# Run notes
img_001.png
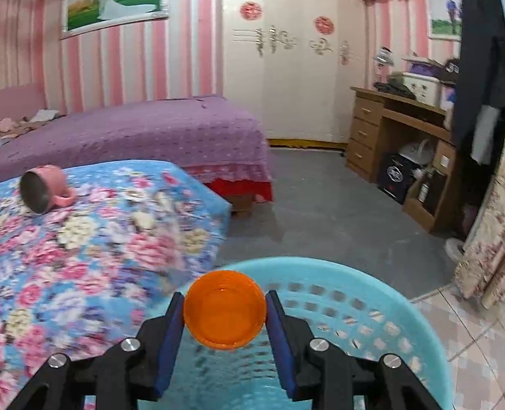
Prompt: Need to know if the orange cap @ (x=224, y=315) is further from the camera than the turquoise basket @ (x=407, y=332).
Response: nope

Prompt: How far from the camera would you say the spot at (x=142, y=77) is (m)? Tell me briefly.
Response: Roughly 2.449 metres.

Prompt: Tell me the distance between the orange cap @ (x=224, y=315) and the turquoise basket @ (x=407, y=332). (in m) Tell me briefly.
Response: Around 0.187 metres.

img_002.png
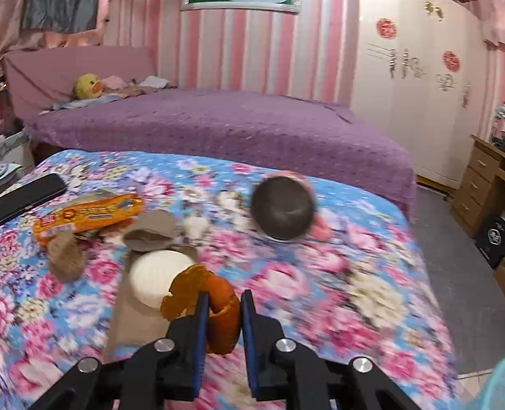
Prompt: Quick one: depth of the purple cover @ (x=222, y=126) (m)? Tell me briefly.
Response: Depth: 0.961 metres.

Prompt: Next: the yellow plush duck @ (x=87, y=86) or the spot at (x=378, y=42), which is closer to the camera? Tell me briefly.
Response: The yellow plush duck @ (x=87, y=86), I think.

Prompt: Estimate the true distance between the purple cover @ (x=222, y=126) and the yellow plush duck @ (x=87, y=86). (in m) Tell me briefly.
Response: It's about 1.364 metres.

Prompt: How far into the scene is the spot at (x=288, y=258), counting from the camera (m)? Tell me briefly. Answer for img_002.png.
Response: Roughly 0.266 metres.

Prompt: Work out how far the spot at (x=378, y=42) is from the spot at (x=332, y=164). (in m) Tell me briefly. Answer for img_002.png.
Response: Roughly 1.763 metres in a straight line.

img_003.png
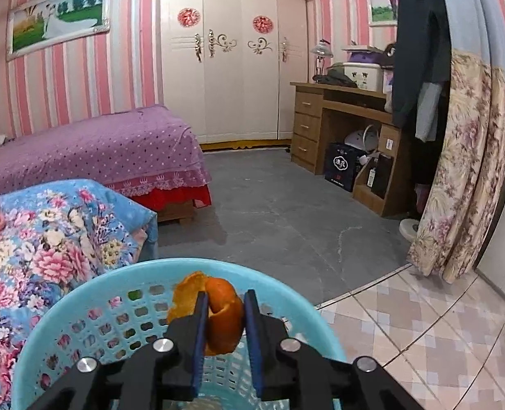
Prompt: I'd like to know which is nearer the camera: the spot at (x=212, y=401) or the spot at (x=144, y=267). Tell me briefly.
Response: The closer one is the spot at (x=144, y=267).

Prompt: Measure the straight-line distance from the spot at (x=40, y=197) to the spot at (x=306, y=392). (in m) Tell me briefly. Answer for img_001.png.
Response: Straight line: 0.467 metres.

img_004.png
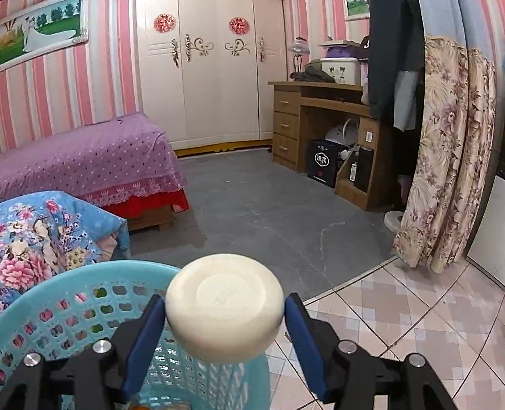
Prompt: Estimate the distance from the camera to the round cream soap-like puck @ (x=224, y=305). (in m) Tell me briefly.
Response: Roughly 0.108 metres from the viewpoint.

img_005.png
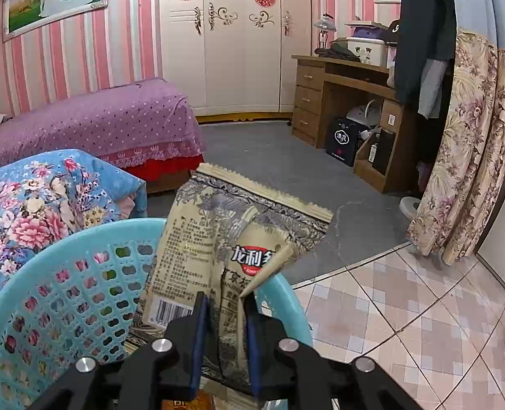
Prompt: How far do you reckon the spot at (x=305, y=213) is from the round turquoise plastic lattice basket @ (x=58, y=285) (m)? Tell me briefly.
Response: Just about 0.231 metres.

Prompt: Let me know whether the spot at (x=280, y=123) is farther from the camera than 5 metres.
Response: nope

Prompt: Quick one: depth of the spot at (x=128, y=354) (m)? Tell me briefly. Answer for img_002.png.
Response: Maybe 0.146 metres.

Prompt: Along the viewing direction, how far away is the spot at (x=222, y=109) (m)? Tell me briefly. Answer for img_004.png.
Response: Looks like 2.444 metres.

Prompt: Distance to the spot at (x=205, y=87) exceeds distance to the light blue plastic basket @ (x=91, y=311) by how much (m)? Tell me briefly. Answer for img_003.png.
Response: It's 2.035 metres farther away.

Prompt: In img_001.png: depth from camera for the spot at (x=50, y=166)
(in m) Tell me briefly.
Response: About 0.318 metres from the camera.

